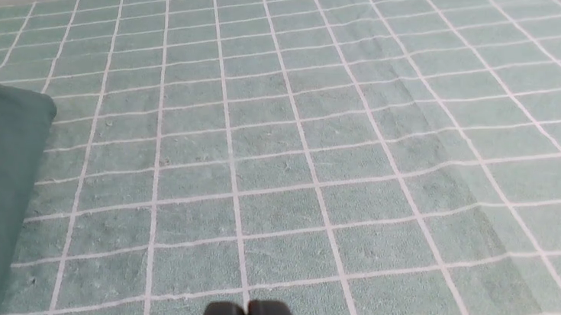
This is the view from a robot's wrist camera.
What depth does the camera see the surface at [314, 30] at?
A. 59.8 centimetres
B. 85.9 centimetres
A
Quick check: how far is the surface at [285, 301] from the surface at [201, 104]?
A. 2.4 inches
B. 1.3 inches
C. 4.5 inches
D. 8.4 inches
D
